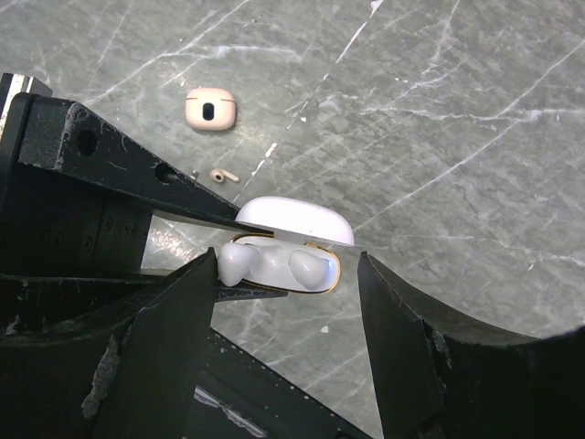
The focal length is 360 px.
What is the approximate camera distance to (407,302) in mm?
92

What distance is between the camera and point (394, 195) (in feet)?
1.389

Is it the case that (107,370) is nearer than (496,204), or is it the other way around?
(107,370)

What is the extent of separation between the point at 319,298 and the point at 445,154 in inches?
8.95

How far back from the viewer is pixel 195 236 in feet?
1.334

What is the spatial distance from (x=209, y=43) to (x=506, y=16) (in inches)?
14.10

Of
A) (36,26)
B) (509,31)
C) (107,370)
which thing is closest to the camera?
(107,370)

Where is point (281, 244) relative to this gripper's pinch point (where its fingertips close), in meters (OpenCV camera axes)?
(-0.003, -0.006, 0.013)

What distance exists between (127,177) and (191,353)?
6.2 centimetres

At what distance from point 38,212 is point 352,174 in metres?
0.344

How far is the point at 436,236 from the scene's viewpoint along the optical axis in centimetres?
42.7

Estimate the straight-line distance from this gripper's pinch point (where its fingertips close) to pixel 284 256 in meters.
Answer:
0.012

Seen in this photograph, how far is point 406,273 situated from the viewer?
16.73 inches

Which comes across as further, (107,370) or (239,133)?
(239,133)

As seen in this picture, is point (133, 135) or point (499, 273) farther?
point (499, 273)

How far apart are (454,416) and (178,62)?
1.421ft

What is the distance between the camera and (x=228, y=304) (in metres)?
0.410

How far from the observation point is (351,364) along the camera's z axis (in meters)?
0.421

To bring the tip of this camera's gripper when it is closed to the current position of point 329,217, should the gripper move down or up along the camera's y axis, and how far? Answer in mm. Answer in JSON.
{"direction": "up", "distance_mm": 19}

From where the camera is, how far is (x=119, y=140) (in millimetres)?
118

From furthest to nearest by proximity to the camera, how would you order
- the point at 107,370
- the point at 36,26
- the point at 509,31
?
the point at 509,31 > the point at 36,26 > the point at 107,370

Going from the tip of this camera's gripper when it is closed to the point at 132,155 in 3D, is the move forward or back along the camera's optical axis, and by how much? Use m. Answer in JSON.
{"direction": "back", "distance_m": 0.026}

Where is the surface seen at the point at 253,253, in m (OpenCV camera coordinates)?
(-0.020, 0.016, 0.155)

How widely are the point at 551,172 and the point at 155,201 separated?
1.565ft

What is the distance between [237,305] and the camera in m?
0.411

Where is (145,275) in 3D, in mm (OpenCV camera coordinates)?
(-58, 22, 136)

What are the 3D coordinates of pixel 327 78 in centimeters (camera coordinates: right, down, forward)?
(3.3, -16.2, 41.7)
